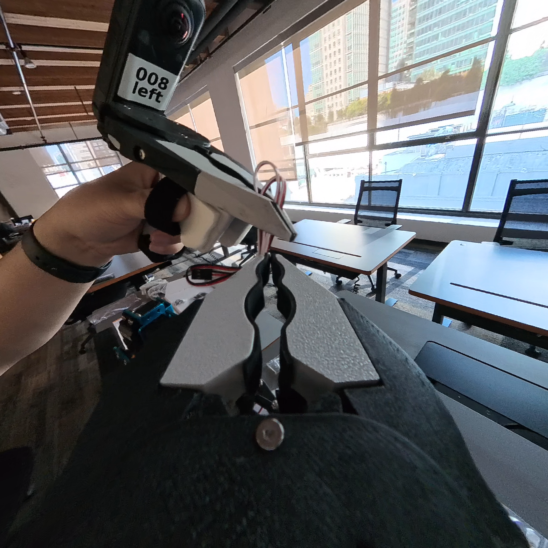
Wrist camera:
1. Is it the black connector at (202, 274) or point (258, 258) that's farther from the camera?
The black connector at (202, 274)
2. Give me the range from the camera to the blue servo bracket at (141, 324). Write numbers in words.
Twenty centimetres
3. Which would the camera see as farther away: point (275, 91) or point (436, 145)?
Point (275, 91)
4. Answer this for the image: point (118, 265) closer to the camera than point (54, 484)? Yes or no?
No
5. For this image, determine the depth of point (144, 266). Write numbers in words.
Two hundred four centimetres
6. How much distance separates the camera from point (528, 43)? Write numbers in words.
One hundred ninety-nine centimetres
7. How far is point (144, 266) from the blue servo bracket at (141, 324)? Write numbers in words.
Two hundred eleven centimetres
